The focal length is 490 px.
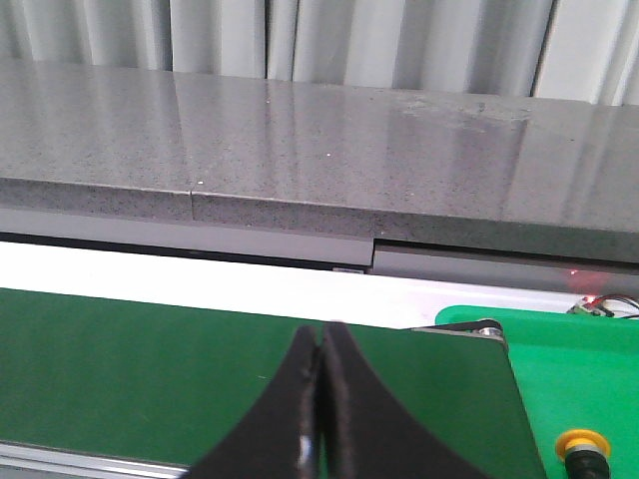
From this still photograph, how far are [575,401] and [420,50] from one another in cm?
89.2

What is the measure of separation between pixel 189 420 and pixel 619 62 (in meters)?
1.119

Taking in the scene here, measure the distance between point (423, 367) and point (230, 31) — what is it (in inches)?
37.85

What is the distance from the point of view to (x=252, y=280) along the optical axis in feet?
1.953

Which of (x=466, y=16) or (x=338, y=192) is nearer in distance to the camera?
(x=338, y=192)

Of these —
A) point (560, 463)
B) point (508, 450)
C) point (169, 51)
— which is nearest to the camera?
point (508, 450)

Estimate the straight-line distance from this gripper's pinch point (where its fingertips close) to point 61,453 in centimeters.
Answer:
27.3

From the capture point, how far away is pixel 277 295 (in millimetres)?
571

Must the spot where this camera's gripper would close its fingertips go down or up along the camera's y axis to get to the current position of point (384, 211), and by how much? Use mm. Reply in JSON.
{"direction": "up", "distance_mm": 51}

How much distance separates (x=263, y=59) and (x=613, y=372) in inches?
37.27

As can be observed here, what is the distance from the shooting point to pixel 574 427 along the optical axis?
1.395 ft

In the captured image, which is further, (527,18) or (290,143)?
(527,18)

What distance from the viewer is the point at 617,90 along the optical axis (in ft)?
3.493

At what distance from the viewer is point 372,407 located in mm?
78

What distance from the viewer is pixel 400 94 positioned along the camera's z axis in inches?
41.67

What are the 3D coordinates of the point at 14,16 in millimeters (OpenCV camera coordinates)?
(-713, -500, 1169)

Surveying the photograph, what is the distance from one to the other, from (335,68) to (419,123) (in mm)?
375

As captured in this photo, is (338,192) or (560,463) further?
(338,192)

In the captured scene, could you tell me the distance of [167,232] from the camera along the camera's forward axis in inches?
24.50

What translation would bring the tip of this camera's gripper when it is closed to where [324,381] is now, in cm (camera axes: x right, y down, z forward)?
(-0.1, -0.4, -2.7)

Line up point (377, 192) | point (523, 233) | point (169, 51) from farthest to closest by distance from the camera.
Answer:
point (169, 51) > point (377, 192) > point (523, 233)

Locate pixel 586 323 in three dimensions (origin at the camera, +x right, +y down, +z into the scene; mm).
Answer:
(274, 97, 502)

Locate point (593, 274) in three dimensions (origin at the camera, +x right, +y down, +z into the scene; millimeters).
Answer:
(331, 56, 591)

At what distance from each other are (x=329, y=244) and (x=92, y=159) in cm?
33.1

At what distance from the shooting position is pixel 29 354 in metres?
0.378

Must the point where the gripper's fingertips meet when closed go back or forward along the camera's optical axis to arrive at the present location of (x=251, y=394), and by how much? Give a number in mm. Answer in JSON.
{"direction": "forward", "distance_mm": 238}

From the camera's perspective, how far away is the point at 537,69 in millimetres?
1097
